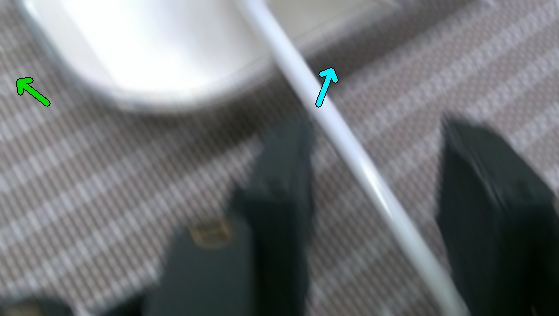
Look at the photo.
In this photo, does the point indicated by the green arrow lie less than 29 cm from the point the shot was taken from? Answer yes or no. Yes.
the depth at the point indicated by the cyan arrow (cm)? 13.1 cm.
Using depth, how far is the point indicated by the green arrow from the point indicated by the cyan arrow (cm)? 8.0 cm.
